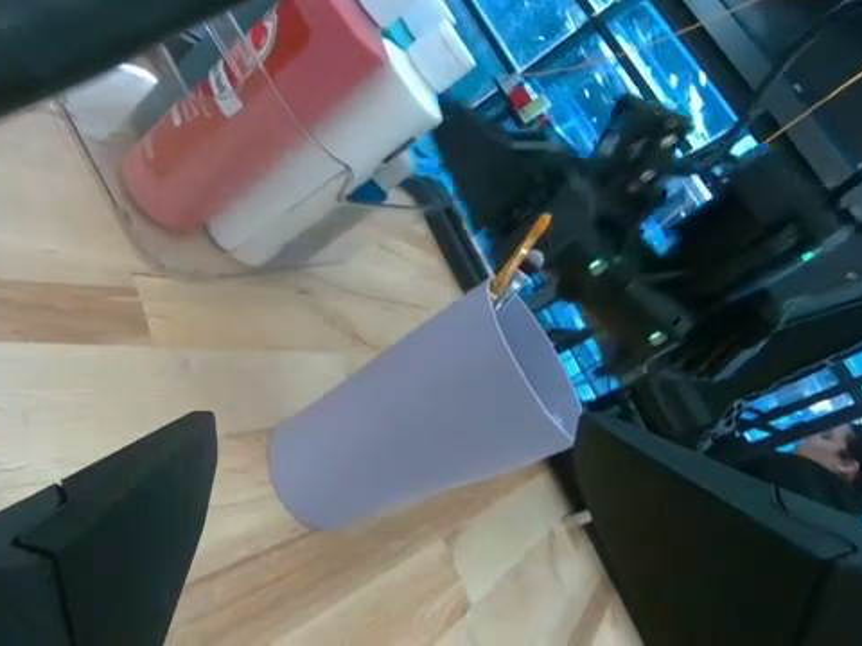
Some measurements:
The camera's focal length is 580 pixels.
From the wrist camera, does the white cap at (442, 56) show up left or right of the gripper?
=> right
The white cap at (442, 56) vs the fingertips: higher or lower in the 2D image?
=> higher
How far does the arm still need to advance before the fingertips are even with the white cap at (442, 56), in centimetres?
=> approx. 20.2 centimetres
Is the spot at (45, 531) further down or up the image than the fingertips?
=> down
